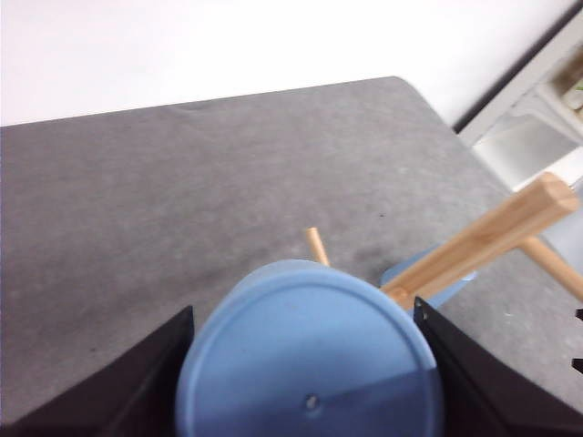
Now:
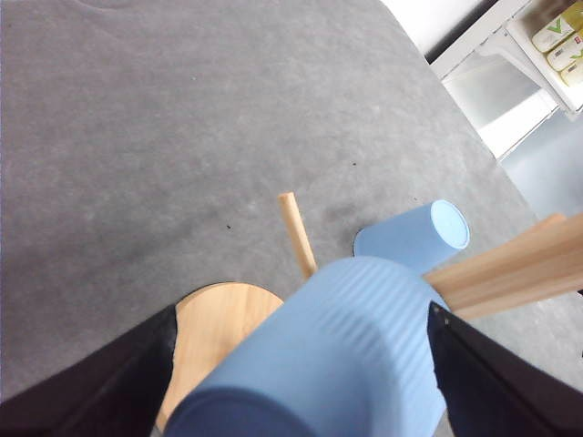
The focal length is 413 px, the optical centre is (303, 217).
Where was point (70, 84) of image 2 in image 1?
[167, 165]
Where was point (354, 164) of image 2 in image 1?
[382, 215]
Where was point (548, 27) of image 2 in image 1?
[577, 87]
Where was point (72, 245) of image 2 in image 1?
[167, 275]
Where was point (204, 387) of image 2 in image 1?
moved
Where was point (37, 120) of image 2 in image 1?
[146, 190]
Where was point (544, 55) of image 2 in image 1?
[575, 111]
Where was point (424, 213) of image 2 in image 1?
hidden
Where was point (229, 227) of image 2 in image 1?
hidden
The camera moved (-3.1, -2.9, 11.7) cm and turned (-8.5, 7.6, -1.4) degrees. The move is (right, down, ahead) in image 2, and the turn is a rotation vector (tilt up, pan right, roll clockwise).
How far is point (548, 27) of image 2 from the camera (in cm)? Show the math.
In image 1: (577, 87)
Lens distortion: small
Without the rotation = (577, 87) rotated by (8.5, -7.6, 1.4) degrees = (520, 35)
Parallax in x = 520 - 548 = -28 px
Pixels from centre = 520 - 303 = 217 px
Depth = (focal length * move right - pixels from centre * move ahead) / parallax = (413 * (-3.1) - 217 * 11.7) / (-28) = (-1280.3 - 2538.9) / (-28) = -3819.2 / (-28) = 136.4 cm
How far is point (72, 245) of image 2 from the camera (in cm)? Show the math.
In image 1: (167, 275)
Lens distortion: small
Without the rotation = (167, 275) rotated by (8.5, -7.6, 1.4) degrees = (104, 211)
Parallax in y = 211 - 245 = -34 px
Pixels from centre = 211 - 217 = -6 px
Depth = (focal length * move down - pixels from centre * move ahead) / parallax = (413 * (-2.9) - (-6) * 11.7) / (-34) = (-1197.7 - (-70.2)) / (-34) = -1127.5 / (-34) = 33.2 cm
